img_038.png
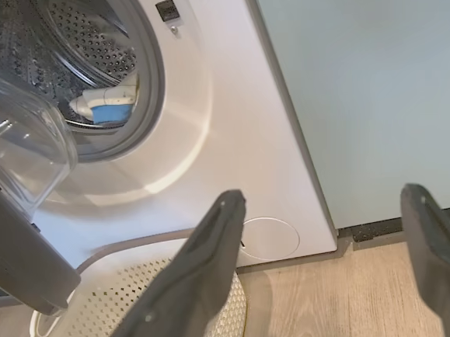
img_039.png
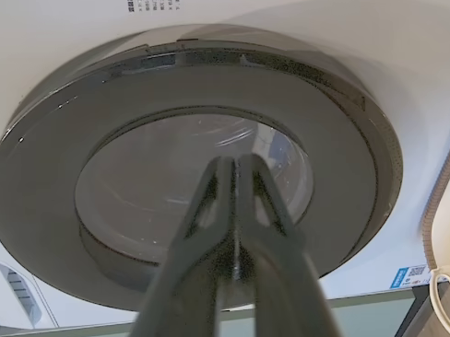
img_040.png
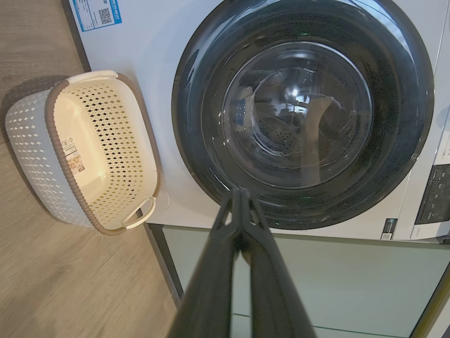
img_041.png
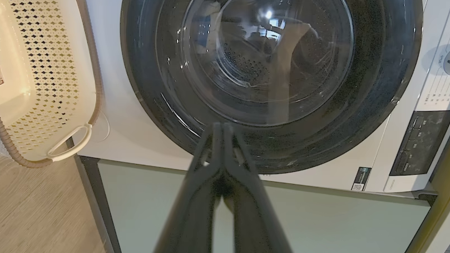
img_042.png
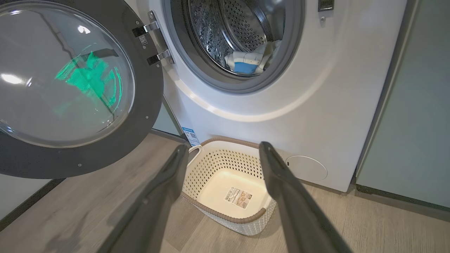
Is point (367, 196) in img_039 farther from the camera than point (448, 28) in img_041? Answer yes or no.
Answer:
Yes.
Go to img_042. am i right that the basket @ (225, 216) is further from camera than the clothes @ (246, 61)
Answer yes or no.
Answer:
No.
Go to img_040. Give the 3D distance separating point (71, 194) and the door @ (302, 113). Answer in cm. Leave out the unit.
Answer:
43.7
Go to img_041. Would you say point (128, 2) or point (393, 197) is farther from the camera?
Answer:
point (393, 197)
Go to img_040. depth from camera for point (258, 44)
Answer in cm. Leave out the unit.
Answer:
40.1
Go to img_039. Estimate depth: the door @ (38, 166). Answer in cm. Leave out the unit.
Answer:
43.9
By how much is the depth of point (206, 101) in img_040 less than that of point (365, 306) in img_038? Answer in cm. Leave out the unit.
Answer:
10.4
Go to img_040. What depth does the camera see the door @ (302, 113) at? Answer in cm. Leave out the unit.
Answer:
44.8
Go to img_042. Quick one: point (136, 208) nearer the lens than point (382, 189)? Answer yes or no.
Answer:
Yes.
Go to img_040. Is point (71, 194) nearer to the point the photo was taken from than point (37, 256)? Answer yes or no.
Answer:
Yes.
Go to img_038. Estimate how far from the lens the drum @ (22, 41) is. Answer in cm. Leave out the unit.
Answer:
66.9
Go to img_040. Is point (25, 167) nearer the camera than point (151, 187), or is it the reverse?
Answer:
point (25, 167)
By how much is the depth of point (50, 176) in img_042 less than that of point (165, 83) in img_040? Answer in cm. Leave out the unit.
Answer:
12.9
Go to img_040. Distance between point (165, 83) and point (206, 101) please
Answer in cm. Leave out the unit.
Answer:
10.5
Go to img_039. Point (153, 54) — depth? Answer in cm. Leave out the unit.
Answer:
35.0
